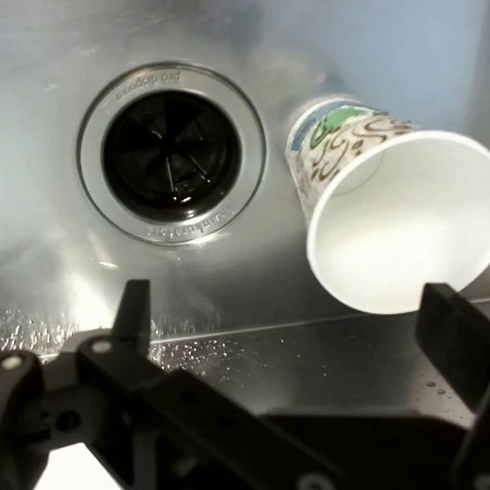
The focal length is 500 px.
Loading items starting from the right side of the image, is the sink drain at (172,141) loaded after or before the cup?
after
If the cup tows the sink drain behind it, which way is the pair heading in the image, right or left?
right
